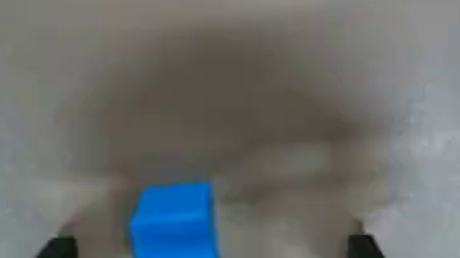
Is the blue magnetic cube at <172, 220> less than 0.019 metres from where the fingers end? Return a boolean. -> false
